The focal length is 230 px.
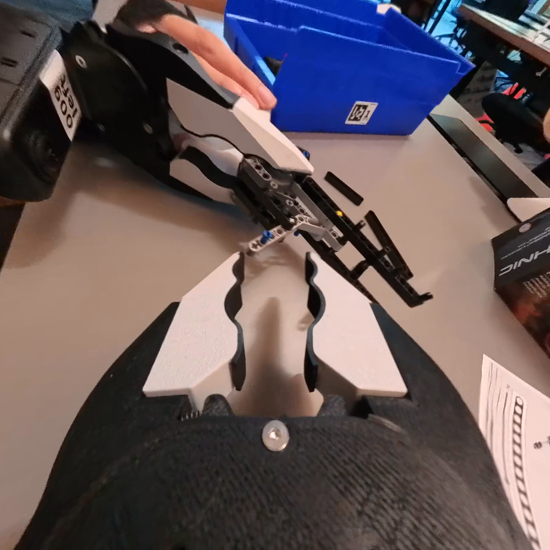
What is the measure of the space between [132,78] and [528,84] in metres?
2.16

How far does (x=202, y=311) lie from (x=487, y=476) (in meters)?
0.09

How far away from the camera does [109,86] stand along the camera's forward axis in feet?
0.47

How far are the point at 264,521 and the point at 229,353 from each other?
0.04 m

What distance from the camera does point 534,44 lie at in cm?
116.4

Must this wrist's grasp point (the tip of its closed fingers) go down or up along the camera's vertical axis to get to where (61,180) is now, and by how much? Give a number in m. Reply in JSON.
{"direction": "up", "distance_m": 0.065}

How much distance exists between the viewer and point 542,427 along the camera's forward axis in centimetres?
18.2

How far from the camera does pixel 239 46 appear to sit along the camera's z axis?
31.2 cm

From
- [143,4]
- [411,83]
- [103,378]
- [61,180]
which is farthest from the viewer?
[411,83]

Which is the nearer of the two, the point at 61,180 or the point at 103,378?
the point at 103,378

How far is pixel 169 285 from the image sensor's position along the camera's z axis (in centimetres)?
17.0

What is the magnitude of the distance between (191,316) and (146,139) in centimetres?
15.4

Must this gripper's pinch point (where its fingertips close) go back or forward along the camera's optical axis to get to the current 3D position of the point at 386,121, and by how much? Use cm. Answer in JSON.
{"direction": "forward", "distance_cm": 20.1}

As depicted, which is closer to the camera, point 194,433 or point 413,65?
point 194,433

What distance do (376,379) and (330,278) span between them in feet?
0.17

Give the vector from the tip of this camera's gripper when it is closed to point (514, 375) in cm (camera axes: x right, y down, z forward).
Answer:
(20.9, 10.2, 5.0)

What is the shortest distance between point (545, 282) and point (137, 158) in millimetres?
378

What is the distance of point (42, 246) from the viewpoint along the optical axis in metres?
0.16

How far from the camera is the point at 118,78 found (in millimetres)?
138

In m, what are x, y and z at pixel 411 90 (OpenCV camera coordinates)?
(0.187, -0.254, 0.317)

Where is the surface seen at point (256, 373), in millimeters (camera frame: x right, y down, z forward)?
(-12, 66, 154)

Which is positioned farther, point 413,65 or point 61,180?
point 413,65

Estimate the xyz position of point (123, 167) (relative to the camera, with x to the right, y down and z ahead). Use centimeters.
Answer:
(-14.1, -10.0, 21.5)

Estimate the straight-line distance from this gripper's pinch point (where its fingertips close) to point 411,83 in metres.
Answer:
0.34

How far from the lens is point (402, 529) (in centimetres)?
3.8

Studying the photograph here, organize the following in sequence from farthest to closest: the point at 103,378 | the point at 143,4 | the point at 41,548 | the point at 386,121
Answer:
the point at 386,121, the point at 143,4, the point at 103,378, the point at 41,548

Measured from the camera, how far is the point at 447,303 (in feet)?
0.74
